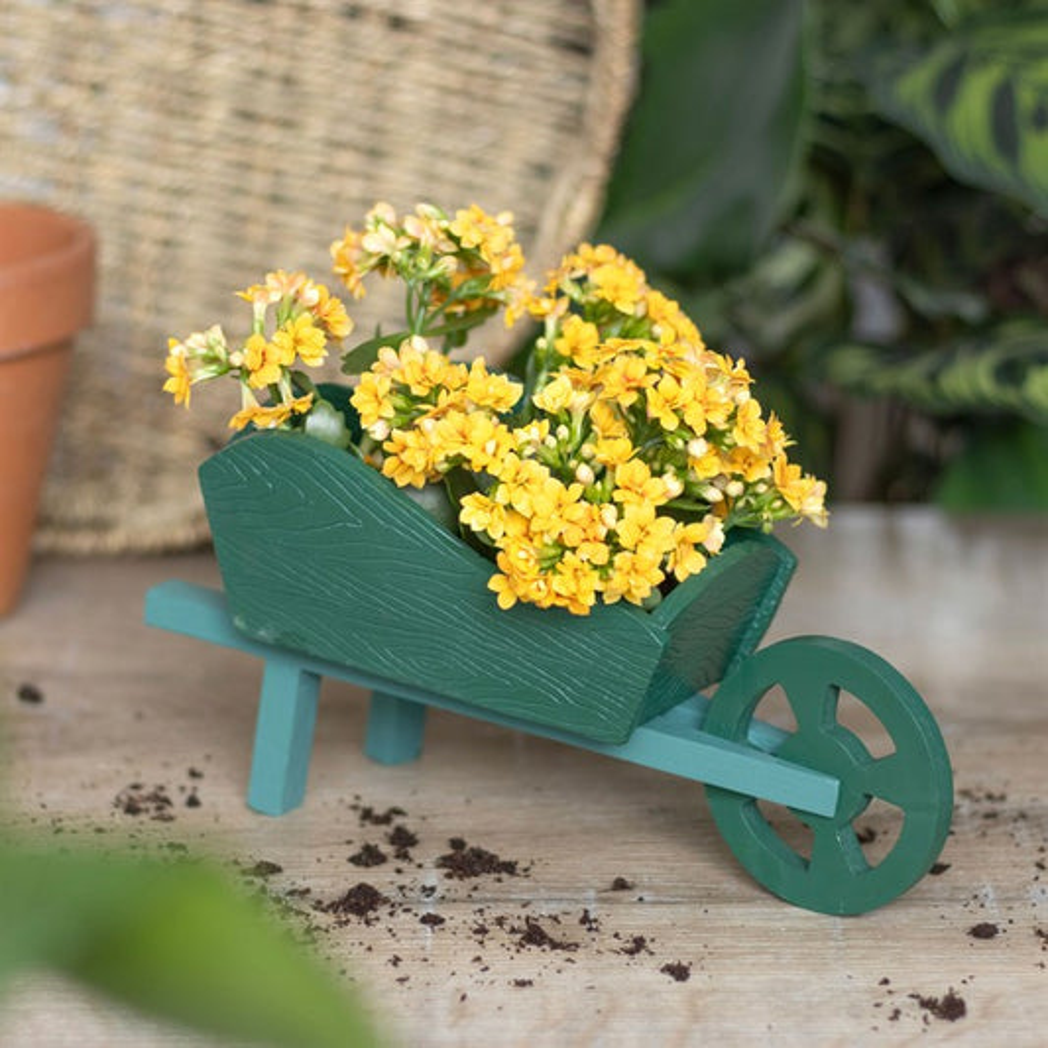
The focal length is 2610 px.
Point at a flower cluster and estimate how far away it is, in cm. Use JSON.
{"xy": [537, 441], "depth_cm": 86.2}
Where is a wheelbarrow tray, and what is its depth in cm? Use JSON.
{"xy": [443, 602], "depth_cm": 89.1}
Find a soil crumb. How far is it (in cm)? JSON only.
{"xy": [472, 862], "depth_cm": 92.9}
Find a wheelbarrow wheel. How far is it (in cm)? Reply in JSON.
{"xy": [850, 763], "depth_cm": 88.1}
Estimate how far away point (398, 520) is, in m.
0.888
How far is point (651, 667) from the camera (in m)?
0.869
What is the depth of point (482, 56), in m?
1.193
